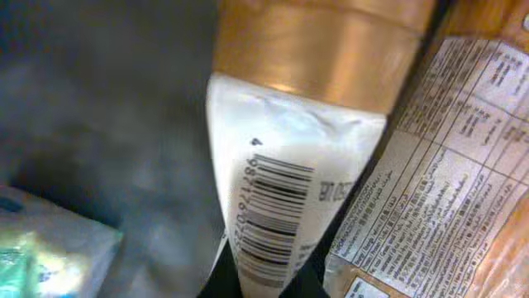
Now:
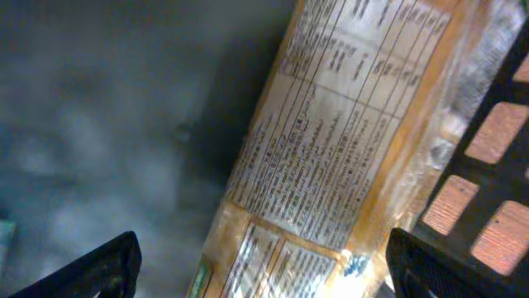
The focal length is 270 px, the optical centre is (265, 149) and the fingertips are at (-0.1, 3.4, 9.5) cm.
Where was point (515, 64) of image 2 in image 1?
out of view
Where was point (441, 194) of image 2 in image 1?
out of view
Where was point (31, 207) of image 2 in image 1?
[137, 220]
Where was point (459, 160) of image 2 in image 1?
out of view
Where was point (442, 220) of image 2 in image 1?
out of view
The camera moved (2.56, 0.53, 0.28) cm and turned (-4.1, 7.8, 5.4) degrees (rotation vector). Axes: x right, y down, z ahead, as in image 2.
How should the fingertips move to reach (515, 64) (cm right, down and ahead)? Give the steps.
Match in image 1: out of view, so can't triangulate
Depth by eye ≈ 10.8 cm
Right of the camera = (x − centre x) × depth / focal length = (515 − 265) × 10.8 / 270 = 10.0 cm
Down from the camera = (y − centre y) × depth / focal length = (64 − 149) × 10.8 / 270 = -3.4 cm
From the fingertips = (right, down, depth) − fingertips = (10.0, -3.4, 10.8) − (-0.1, 3.4, 9.5) = (10.1, -6.8, 1.3) cm
Between the fingers? no
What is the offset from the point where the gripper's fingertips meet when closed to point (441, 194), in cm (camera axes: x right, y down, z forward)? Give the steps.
Match in image 1: out of view, so can't triangulate
Depth by eye ≈ 11.6 cm
Right of the camera ≈ 7.7 cm
Down from the camera ≈ 2.0 cm
From the fingertips = (right, down, depth) − fingertips = (7.7, 2.0, 11.6) − (-0.1, 3.4, 9.5) = (7.8, -1.4, 2.1) cm
Between the fingers? no
